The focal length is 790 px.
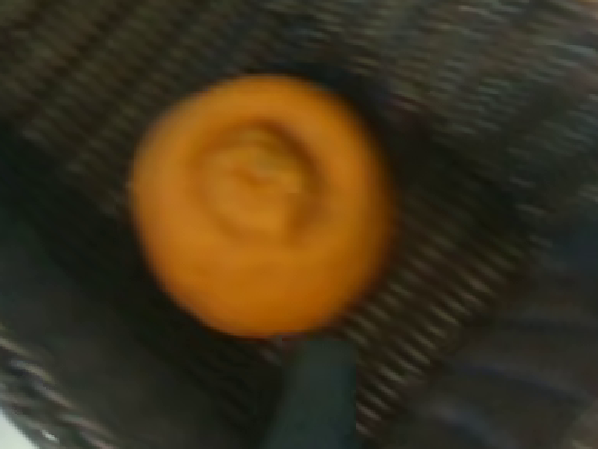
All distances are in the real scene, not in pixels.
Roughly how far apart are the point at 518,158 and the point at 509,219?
0.089 ft

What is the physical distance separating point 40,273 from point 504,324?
0.547ft

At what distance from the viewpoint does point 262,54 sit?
0.32 metres

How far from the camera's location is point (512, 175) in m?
0.32

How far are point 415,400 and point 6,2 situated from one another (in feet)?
0.74

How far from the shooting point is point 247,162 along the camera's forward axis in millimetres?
244

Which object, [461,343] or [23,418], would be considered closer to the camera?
[23,418]

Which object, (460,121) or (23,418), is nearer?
(23,418)

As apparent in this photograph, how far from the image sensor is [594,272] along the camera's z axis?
0.895 feet

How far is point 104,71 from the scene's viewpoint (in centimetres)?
31.3

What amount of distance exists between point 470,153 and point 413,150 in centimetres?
2.2

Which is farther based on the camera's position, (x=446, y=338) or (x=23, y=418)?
(x=446, y=338)

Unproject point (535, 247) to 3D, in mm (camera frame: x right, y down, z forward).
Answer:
(90, 8, 314)

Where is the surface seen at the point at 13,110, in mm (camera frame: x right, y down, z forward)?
(-115, -46, 309)

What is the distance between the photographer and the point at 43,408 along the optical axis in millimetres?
213

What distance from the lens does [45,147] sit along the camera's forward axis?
0.31 meters

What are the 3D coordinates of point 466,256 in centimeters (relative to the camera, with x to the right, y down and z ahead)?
(6.5, 1.2, 32.1)

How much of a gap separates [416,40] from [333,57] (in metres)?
0.04

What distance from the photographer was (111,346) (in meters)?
0.27

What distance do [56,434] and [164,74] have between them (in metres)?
0.16

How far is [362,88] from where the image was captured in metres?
0.32
